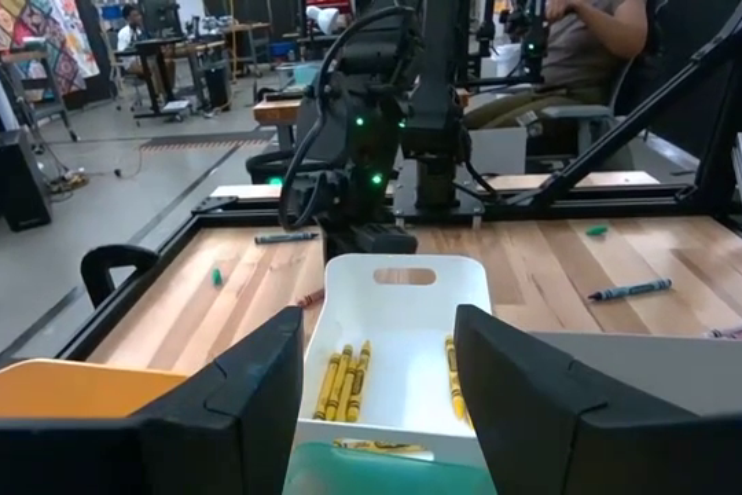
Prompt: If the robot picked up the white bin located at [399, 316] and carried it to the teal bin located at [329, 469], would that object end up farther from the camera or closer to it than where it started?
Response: closer

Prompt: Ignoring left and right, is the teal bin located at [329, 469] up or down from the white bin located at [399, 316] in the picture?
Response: down

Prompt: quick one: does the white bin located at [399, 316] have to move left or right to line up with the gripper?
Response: left

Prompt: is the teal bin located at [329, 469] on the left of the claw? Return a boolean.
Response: true

